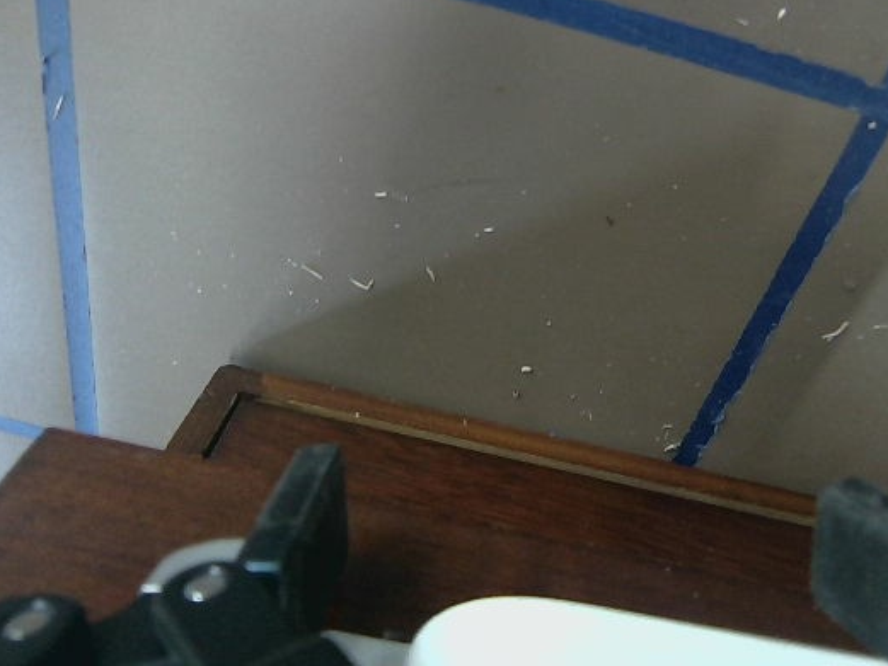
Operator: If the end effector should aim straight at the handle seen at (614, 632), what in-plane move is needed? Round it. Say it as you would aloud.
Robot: right one centimetre / down five centimetres
